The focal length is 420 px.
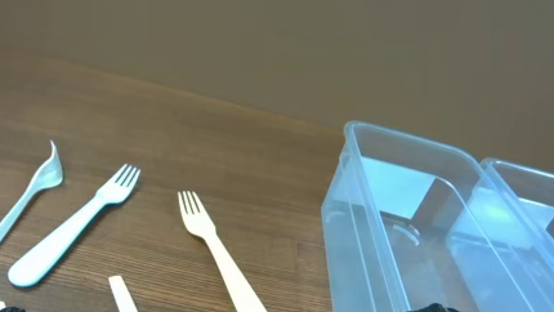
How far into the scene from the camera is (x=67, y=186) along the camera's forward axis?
1.191 ft

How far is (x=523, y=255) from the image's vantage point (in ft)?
1.145

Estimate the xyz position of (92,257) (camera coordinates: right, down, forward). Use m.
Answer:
(-0.142, 0.077, 0.303)

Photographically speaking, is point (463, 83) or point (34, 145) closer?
point (34, 145)

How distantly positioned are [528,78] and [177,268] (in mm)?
556

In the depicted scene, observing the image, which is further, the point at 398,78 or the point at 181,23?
the point at 398,78

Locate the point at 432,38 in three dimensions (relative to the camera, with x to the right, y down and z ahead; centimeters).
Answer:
(20.4, -15.6, 58.8)

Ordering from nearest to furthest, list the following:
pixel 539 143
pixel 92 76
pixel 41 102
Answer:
pixel 41 102 → pixel 92 76 → pixel 539 143

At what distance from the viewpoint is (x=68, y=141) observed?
16.62 inches

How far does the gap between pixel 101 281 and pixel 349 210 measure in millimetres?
205

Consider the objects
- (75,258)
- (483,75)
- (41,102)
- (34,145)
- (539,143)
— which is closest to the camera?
(75,258)

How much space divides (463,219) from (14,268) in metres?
0.399

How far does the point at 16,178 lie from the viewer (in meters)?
0.351

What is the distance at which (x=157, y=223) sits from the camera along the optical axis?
1.174 feet

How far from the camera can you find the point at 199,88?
616 mm

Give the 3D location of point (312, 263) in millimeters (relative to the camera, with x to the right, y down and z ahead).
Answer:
(31, 96, 374)

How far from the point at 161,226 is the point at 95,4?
1.181 feet

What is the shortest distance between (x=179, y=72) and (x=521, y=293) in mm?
481

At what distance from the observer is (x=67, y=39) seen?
57.3 cm

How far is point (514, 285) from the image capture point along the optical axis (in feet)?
1.150

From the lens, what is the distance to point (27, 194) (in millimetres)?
335

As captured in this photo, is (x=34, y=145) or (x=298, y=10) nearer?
(x=34, y=145)

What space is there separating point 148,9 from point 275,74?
0.634 ft
